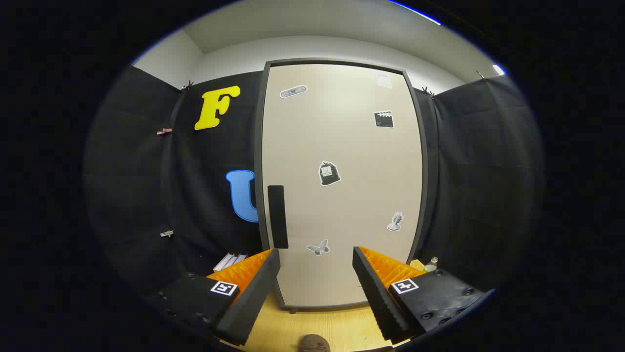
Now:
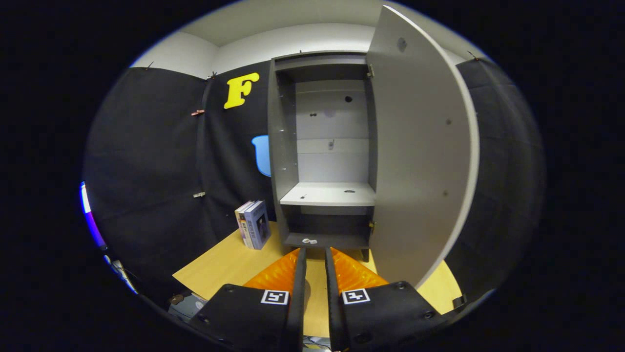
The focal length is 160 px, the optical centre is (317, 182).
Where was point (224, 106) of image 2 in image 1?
[195, 127]
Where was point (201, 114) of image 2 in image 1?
[168, 134]
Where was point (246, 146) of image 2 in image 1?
[218, 182]
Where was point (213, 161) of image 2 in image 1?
[181, 195]
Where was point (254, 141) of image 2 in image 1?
[228, 176]
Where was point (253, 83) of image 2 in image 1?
[232, 99]
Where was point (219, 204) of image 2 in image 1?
[191, 245]
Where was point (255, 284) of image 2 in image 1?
on the gripper
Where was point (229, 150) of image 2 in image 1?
[198, 183]
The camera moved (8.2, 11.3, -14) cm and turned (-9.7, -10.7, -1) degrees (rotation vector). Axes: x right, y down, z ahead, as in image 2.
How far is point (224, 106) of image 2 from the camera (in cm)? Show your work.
In image 1: (195, 127)
Lens distortion: too large to triangulate
Depth by eye ≈ 85.3 cm
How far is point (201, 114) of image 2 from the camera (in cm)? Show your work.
In image 1: (168, 134)
Lens distortion: too large to triangulate
Depth by eye ≈ 83.6 cm
